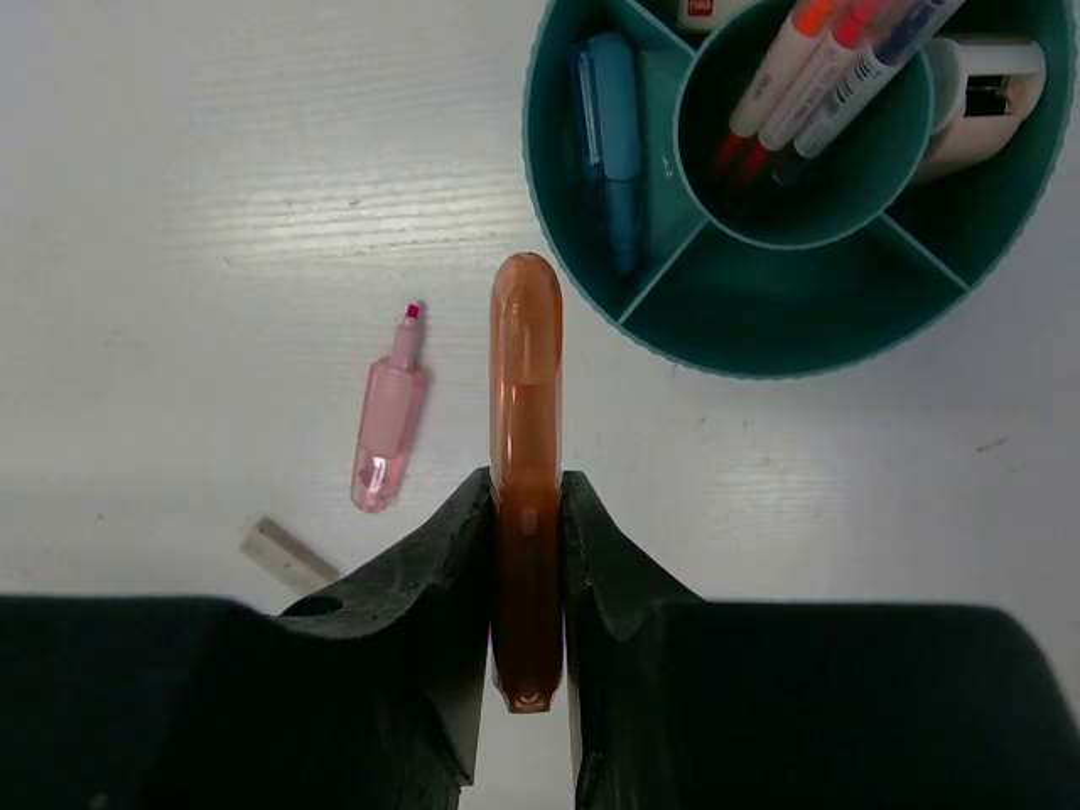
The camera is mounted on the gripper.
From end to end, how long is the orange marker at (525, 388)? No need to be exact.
Roughly 0.08 meters
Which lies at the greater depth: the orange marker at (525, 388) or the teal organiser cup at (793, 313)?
The teal organiser cup
